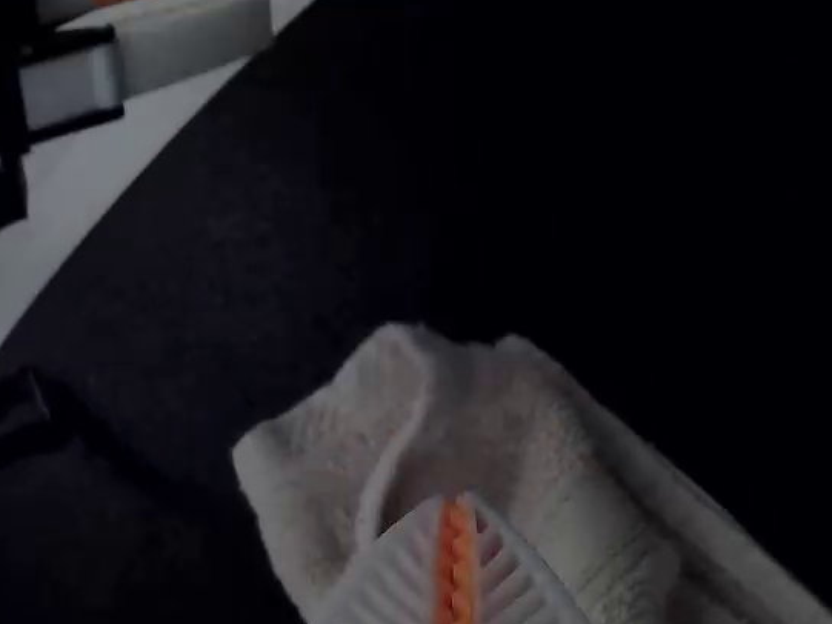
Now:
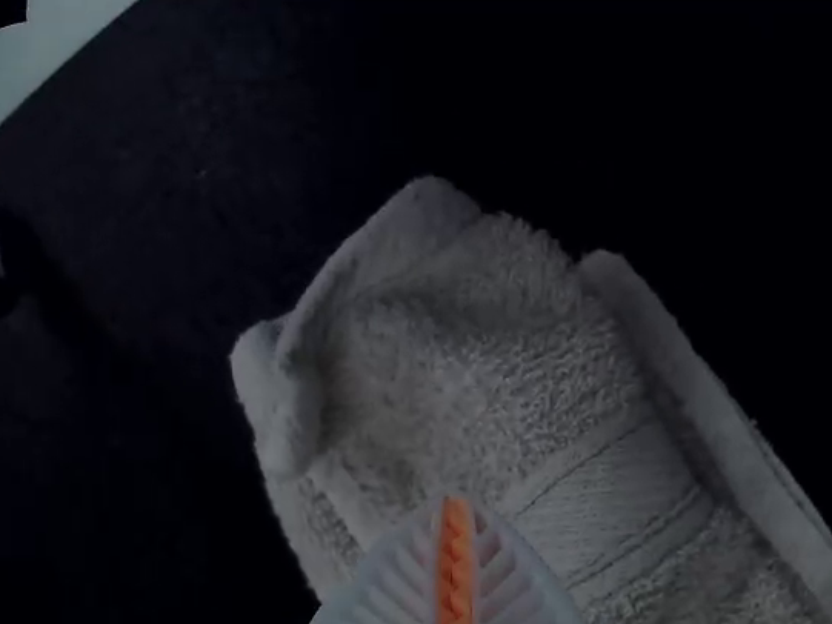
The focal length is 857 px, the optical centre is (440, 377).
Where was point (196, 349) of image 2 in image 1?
[216, 470]
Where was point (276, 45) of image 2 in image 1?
[249, 202]
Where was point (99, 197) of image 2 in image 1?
[123, 355]
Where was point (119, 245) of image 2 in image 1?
[145, 393]
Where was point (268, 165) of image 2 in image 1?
[255, 308]
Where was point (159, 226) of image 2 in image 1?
[175, 373]
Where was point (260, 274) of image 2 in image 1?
[259, 401]
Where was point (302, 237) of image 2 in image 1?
[287, 365]
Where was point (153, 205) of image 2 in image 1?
[168, 356]
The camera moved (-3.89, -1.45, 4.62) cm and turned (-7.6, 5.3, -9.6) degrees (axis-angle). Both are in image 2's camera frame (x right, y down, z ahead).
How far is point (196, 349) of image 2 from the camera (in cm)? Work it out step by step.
Match in image 1: (216, 470)
Lens distortion: too large to triangulate
Estimated depth ≈ 27.1 cm
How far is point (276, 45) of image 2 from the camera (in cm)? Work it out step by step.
Match in image 1: (249, 202)
Lens distortion: too large to triangulate
Estimated depth ≈ 31.8 cm
